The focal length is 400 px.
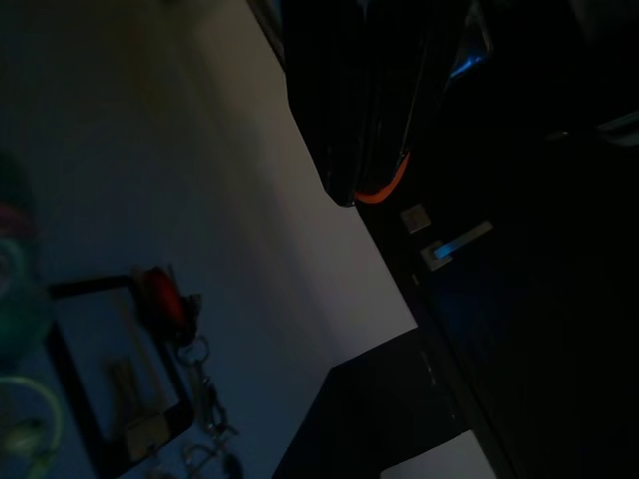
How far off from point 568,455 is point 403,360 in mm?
388

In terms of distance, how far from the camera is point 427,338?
0.859 metres

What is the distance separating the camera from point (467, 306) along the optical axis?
84.9cm

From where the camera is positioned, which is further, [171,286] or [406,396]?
[406,396]

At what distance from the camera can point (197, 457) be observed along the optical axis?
0.893ft

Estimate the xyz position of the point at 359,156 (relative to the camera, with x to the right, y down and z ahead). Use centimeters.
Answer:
(0.8, -1.9, 8.3)

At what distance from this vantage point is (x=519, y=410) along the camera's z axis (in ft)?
2.731

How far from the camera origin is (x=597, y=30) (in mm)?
173

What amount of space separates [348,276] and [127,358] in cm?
66.7

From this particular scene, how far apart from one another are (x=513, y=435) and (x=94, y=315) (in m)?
0.885

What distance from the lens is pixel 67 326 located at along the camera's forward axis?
0.219 m

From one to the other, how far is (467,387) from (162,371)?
751 millimetres

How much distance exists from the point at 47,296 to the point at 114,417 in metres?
0.087

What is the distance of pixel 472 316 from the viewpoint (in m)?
0.847

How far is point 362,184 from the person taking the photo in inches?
3.66

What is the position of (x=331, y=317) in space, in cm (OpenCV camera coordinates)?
(2.8, 16.2, 88.7)

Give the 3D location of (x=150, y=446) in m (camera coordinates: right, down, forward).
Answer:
(-0.098, 0.117, 0.228)

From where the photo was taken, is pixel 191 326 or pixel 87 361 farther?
pixel 191 326

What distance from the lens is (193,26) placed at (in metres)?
0.952

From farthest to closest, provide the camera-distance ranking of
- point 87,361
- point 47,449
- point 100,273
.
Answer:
point 100,273 → point 87,361 → point 47,449

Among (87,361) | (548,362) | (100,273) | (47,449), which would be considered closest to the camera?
(47,449)

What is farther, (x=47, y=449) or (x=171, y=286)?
(x=171, y=286)

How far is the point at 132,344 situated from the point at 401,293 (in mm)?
686
